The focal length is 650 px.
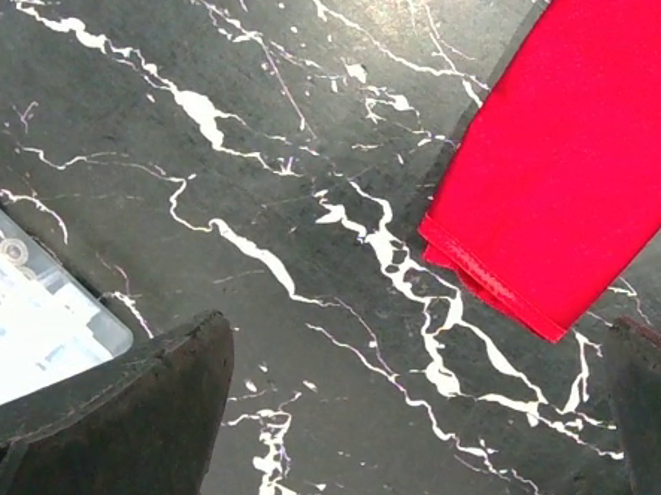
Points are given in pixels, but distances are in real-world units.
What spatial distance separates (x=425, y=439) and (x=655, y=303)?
5.08 inches

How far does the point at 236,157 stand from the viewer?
0.289m

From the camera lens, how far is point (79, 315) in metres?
0.308

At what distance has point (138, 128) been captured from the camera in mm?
291

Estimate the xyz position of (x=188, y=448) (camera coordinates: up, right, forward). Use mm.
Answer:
(-38, -26, 126)

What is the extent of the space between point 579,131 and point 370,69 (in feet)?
0.296

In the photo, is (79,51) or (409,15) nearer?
(409,15)

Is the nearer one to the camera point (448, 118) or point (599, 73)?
point (599, 73)

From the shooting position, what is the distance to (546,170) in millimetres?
253

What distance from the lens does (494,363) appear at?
30.0cm

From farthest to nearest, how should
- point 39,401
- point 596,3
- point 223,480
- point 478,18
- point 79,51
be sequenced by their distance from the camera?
1. point 223,480
2. point 79,51
3. point 478,18
4. point 596,3
5. point 39,401

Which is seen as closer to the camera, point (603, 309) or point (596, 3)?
point (596, 3)

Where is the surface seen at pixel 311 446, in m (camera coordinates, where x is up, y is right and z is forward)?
(-0.099, -0.008, 0.324)

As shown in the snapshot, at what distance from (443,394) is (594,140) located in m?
0.139

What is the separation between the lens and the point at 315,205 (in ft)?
0.951

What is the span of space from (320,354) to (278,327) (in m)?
0.023

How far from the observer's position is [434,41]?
265 mm

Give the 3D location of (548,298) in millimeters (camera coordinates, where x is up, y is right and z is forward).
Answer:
(-22, 93, 265)

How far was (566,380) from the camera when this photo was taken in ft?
0.979

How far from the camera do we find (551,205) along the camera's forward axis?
256mm

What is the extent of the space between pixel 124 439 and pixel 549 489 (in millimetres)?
275

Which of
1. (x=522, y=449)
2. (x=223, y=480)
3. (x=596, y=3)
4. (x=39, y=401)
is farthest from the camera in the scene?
(x=223, y=480)

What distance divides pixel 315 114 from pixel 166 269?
0.325 ft
